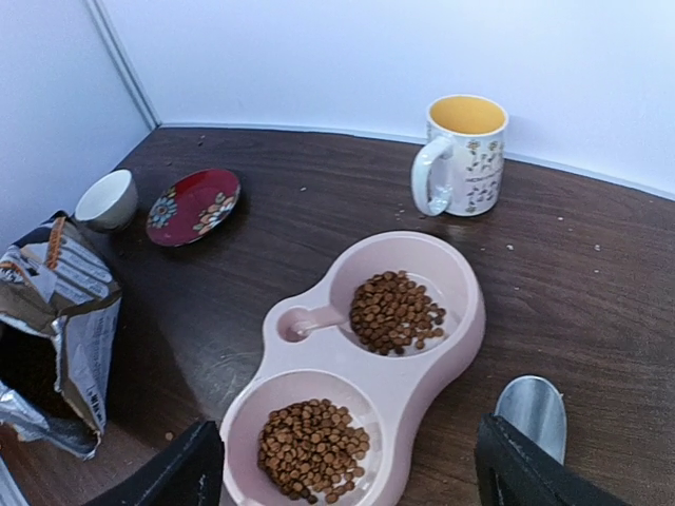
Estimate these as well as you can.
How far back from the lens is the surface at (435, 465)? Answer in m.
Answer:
about 0.252 m
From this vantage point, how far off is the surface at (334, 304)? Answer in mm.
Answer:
about 318 mm
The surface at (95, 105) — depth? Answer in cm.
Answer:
about 63.0 cm
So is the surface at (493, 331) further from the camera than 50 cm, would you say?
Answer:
no
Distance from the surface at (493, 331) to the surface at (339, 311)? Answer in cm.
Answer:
about 14.9 cm
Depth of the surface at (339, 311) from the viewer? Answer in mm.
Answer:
about 321 mm
